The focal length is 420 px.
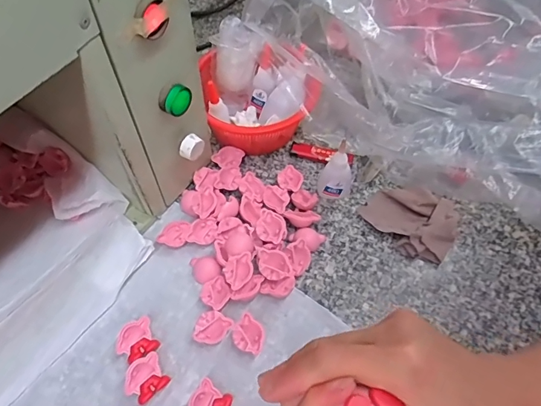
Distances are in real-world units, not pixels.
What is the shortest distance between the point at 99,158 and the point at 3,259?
0.142m

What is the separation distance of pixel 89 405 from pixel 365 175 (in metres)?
0.375

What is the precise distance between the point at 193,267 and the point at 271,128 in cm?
16.9

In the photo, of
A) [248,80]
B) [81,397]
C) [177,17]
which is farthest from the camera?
[248,80]

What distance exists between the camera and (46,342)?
0.379 meters

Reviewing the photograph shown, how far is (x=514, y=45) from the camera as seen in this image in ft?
1.417

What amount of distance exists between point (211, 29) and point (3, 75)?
0.470 m

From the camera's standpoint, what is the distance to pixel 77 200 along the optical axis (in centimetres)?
42.8

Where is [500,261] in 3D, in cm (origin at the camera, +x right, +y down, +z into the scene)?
(23.6, 6.0, 44.9)

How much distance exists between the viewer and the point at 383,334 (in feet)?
0.727

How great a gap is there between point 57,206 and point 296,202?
0.254 m

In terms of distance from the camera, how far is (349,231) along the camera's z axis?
464 mm

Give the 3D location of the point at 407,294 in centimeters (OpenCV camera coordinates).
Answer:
(13.5, 9.1, 42.8)

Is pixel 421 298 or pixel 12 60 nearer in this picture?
pixel 12 60

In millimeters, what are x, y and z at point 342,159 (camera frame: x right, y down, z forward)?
(73, -45, 436)

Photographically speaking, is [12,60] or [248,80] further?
[248,80]

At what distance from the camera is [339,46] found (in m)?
0.598

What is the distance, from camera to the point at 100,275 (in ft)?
1.360

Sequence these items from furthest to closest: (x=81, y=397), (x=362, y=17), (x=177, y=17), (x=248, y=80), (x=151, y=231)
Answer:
(x=248, y=80) → (x=151, y=231) → (x=362, y=17) → (x=81, y=397) → (x=177, y=17)

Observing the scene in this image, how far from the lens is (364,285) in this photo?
0.431 m

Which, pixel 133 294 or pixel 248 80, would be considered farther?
pixel 248 80

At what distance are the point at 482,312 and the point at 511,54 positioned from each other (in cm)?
25.4

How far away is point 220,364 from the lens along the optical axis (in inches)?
15.18
